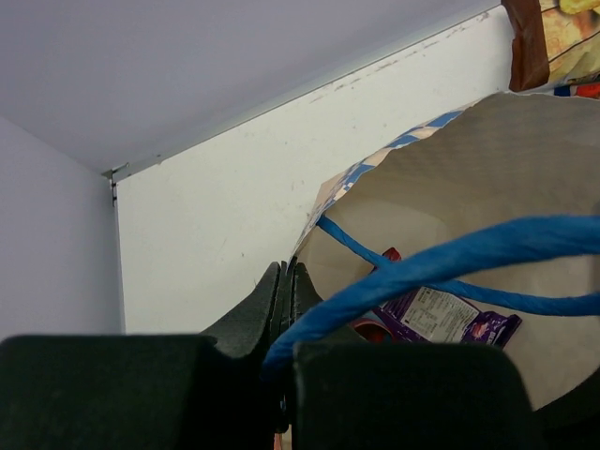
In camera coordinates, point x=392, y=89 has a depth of 53.8 cm.
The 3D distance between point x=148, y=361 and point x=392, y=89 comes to 56.8 cm.
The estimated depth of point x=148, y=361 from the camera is 3.3 cm.
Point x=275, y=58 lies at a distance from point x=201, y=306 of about 38.7 cm.
